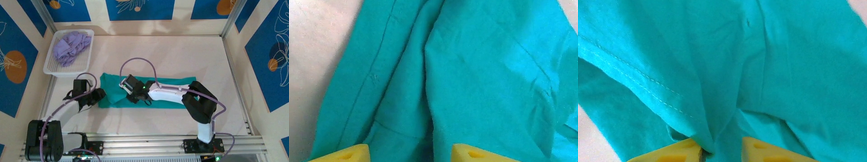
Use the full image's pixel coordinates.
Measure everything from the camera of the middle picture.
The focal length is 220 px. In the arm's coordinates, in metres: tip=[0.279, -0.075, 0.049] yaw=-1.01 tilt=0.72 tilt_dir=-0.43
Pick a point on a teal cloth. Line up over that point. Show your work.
Teal cloth: pixel (479, 51)
Spot straight below the gripper: (383, 139)
Gap right in the image ≈ 0.078 m
Gap up in the image ≈ 0.045 m
Image right, in the arm's axes = (cos(yaw), sin(yaw)) = (cos(-1.01), sin(-1.01)) = (0.532, -0.847)
Image up, in the arm's axes = (-sin(yaw), cos(yaw)) = (0.847, 0.532)
Move = gap right × image right + gap up × image up = 0.078 × (0.532, -0.847) + 0.045 × (0.847, 0.532) = (0.080, -0.042) m
New position = tip + move = (0.279, -0.075) + (0.080, -0.042) = (0.359, -0.117) m
Length of the move = √(0.080² + (-0.042)²) = 0.090 m
Lined up already (within 0.02 m)? 0.090 ≥ 0.02, so no
